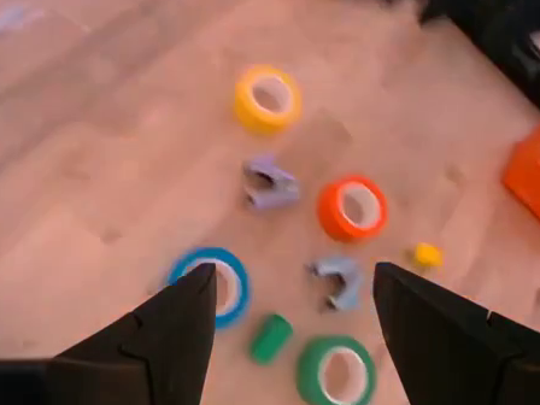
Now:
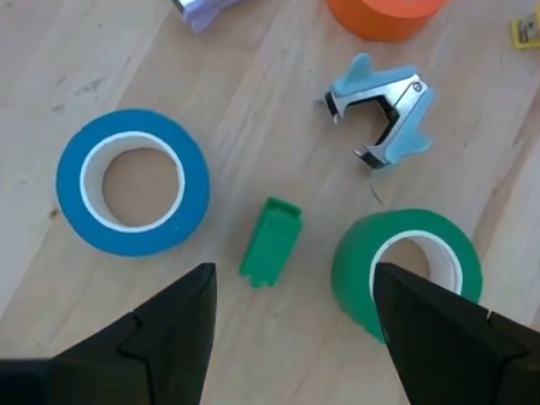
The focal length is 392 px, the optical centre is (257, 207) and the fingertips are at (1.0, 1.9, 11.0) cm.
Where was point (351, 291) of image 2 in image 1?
[309, 376]
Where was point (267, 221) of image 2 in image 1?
[273, 324]
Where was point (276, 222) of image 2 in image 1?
[281, 327]
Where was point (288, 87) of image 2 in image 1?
[292, 254]
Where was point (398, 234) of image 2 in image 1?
[338, 348]
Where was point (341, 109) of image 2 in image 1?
[320, 273]
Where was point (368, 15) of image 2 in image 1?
[339, 230]
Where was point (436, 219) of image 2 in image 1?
[358, 344]
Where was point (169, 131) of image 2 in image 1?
[235, 264]
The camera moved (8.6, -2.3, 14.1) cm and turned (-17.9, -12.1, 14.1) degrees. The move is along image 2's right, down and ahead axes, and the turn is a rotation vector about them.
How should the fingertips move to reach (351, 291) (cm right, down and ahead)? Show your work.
In image 1: (309, 376)
Lens distortion: small
With the camera's turn undone = (309, 376) rotated by (17.9, 12.1, -14.1) degrees = (414, 224)
Parallax in y = 224 - 291 = -67 px
Pixels from centre = 224 - 207 = 17 px
Depth = (focal length * move down - pixels from centre * move ahead) / parallax = (392 * (-2.3) - 17 * 14.1) / (-67) = (-901.6 - 239.7) / (-67) = -1141.3 / (-67) = 17.0 cm
Right of the camera = (x - centre x) * depth / focal length = (351 - 257) * 17.0 / 392 = 4.1 cm
Down from the camera = (y - centre y) * depth / focal length = (291 - 207) * 17.0 / 392 = 3.6 cm
From the fingertips = (right, down, depth) - fingertips = (4.1, 3.6, 17.0) - (1.0, 1.9, 11.0) = (3.1, 1.7, 6.0) cm
Would closing now pinch that exact spot? no
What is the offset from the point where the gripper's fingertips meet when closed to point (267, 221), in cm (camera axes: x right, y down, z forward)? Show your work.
In image 1: (273, 324)
Lens distortion: small
With the camera's turn undone = (273, 324) rotated by (17.9, 12.1, -14.1) degrees = (369, 183)
Parallax in x = 369 - 267 = 102 px
Pixels from centre = 369 - 257 = 112 px
Depth = (focal length * move right - pixels from centre * move ahead) / parallax = (392 * 8.6 - 112 * 14.1) / 102 = (3371.2 - 1579.2) / 102 = 1792 / 102 = 17.6 cm
Right of the camera = (x - centre x) * depth / focal length = (267 - 257) * 17.6 / 392 = 0.4 cm
Down from the camera = (y - centre y) * depth / focal length = (221 - 207) * 17.6 / 392 = 0.6 cm
From the fingertips = (right, down, depth) - fingertips = (0.4, 0.6, 17.6) - (1.0, 1.9, 11.0) = (-0.6, -1.3, 6.6) cm
Would closing now pinch that exact spot? no
